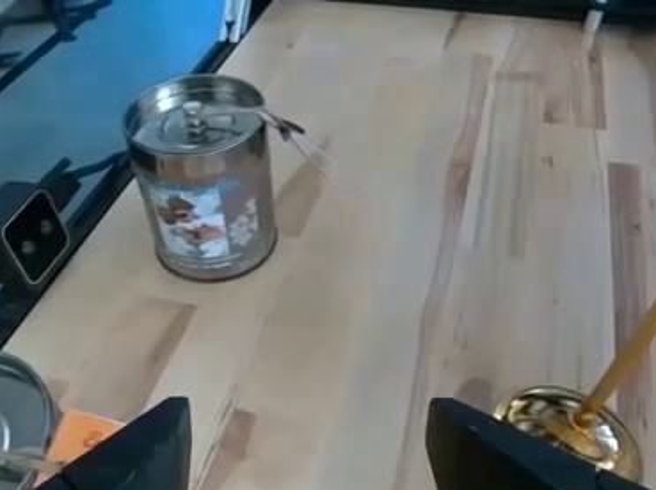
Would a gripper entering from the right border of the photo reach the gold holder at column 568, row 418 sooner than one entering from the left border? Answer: yes
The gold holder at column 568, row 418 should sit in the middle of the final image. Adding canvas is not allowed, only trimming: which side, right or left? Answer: left
